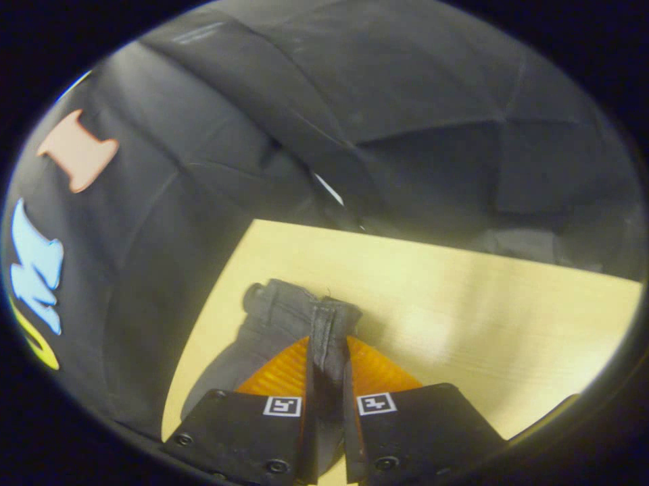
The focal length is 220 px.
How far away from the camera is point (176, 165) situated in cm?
37.6

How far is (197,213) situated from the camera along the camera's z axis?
44.2 centimetres

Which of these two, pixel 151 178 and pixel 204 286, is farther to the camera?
pixel 204 286

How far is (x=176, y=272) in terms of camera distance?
430mm

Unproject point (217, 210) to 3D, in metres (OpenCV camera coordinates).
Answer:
(-0.258, -0.091, 0.472)

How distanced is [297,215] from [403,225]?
1.015ft

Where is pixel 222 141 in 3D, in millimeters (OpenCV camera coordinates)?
(-245, -278, 425)

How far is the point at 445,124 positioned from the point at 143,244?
64.7 centimetres

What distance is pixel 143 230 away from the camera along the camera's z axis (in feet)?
1.191

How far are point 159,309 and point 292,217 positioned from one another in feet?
1.565

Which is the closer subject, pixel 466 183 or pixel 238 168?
pixel 466 183

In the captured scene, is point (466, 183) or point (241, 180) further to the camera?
point (241, 180)

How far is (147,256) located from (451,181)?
0.670 meters

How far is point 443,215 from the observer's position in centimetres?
42.5

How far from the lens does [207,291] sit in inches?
19.17

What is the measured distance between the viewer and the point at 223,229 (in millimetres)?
494

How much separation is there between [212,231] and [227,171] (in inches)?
6.68

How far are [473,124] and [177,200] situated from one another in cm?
59.5

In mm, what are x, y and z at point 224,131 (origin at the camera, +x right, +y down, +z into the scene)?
(-242, -306, 418)

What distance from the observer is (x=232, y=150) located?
0.450 m

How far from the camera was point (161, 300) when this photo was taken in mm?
408
